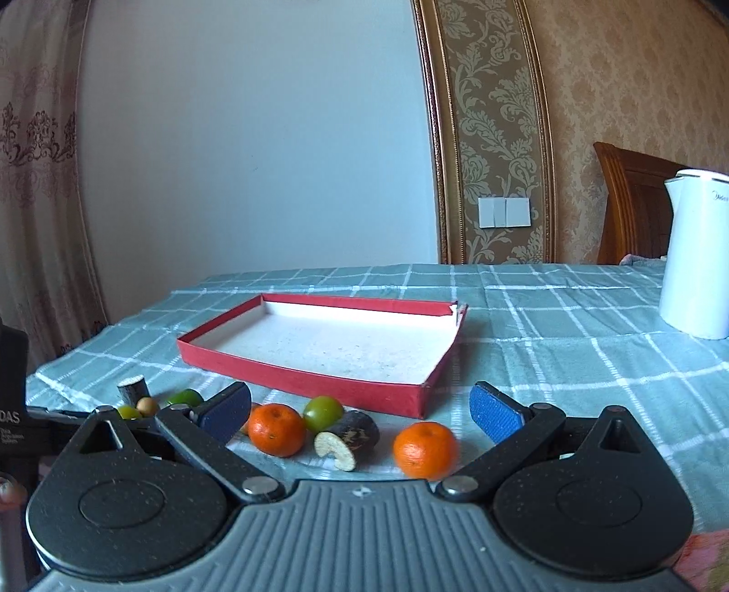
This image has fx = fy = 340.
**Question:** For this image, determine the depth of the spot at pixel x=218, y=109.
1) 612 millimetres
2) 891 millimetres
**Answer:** 2)

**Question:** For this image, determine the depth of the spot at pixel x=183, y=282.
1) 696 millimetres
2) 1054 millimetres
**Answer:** 2)

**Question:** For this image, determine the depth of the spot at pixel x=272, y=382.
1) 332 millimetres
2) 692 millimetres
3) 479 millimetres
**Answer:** 1)

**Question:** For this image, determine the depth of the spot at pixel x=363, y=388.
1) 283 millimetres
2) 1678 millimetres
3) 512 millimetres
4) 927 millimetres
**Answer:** 1)

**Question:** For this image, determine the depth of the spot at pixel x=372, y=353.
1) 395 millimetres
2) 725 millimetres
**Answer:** 1)

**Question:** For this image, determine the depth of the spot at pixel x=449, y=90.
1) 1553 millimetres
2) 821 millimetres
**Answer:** 2)

